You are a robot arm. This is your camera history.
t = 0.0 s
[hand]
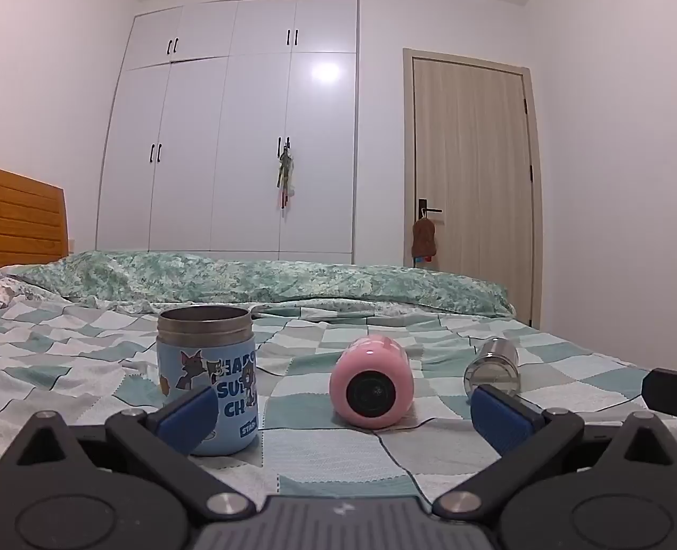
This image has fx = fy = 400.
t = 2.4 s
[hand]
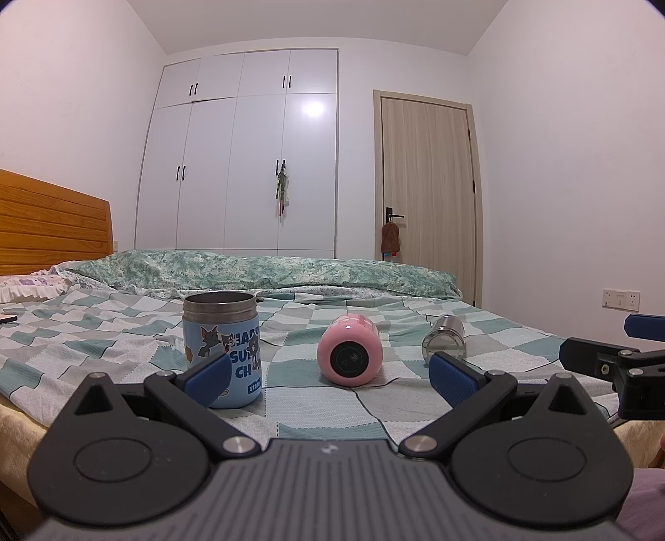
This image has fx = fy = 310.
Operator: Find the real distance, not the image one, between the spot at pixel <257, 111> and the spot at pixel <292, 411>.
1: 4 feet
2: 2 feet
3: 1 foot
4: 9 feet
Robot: 4
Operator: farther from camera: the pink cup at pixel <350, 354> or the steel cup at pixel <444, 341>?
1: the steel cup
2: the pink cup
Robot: 1
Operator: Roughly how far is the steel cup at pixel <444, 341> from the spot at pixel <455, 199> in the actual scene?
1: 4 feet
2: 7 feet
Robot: 2
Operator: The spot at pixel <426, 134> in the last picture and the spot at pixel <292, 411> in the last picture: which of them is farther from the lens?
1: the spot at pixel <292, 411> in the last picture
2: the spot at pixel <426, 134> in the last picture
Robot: 2
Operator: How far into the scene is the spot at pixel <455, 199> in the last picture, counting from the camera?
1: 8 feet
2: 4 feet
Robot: 1
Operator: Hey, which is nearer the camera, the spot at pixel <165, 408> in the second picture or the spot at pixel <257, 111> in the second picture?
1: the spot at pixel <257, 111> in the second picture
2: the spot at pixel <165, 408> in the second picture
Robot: 2
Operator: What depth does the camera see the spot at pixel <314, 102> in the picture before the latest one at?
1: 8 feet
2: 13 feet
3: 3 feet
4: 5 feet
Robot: 1
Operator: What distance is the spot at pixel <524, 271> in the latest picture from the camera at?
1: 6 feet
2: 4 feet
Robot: 1
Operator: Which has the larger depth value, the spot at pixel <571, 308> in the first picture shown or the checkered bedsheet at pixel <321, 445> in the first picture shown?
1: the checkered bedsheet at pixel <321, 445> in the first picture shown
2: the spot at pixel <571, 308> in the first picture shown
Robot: 2
